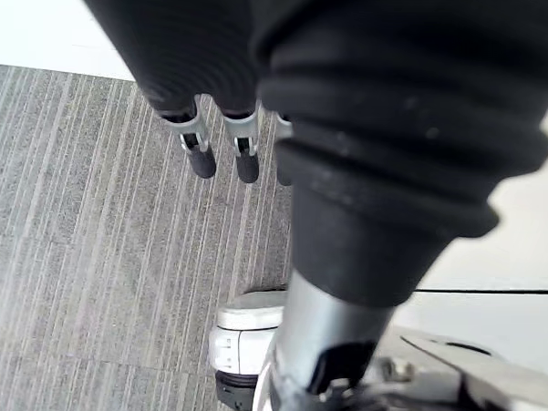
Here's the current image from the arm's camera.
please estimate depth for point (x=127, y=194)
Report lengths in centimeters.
64.8
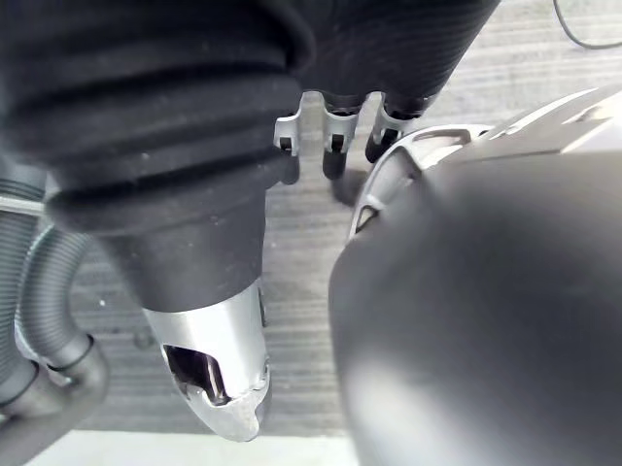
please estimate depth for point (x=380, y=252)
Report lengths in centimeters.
12.2
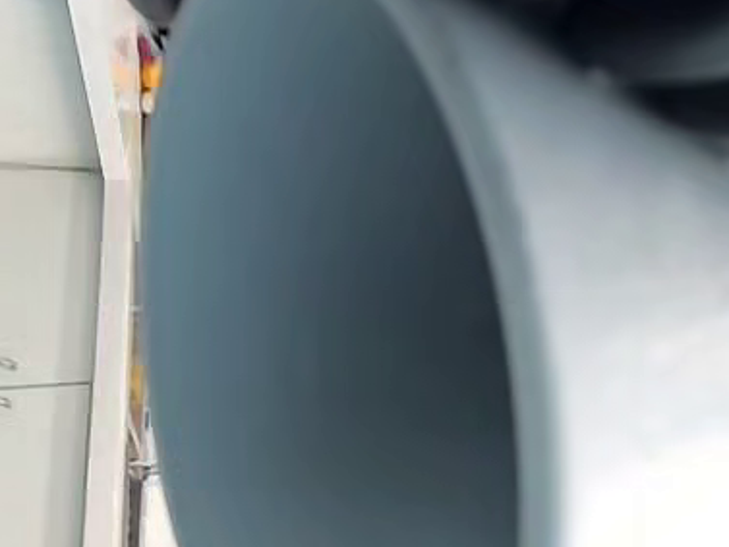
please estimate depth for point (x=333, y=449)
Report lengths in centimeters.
10.7
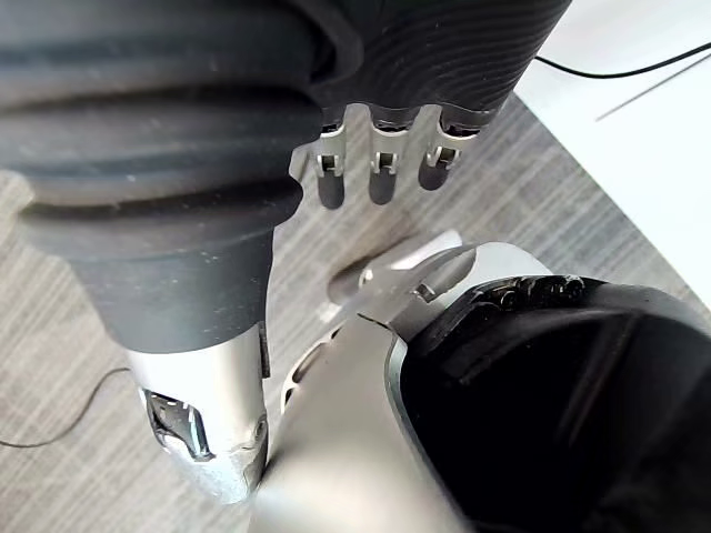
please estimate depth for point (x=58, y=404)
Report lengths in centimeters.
66.8
